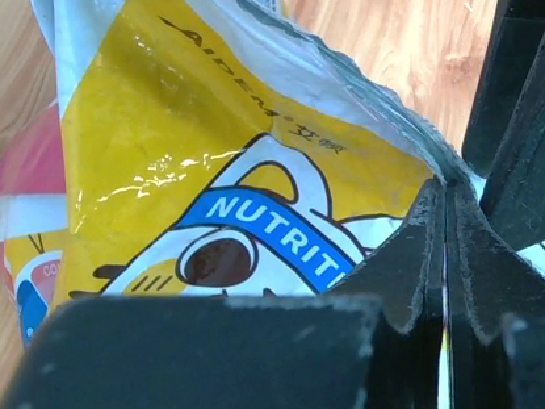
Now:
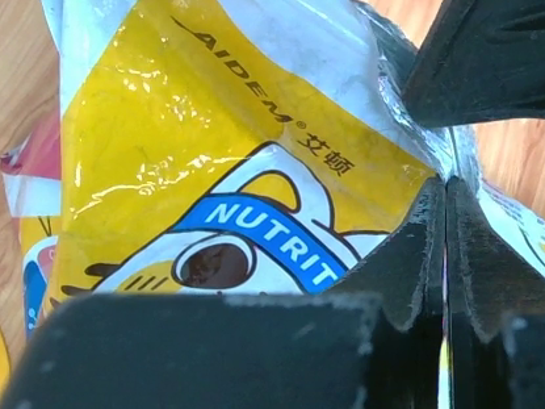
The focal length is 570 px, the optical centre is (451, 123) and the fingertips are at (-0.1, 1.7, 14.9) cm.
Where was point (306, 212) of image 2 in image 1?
[304, 202]
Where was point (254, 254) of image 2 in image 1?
[255, 248]
